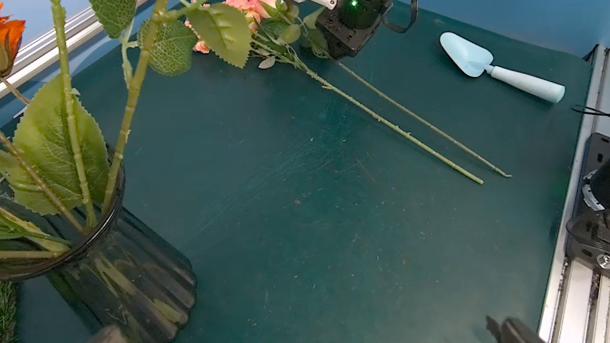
Based on this wrist cam shot, is the vase seen at (123, 277) left of where the TCP is now?
yes
Question for the scene: gripper goes 3 inches ahead in its facing direction — is the vase seen at (123, 277) still beyond it?
yes
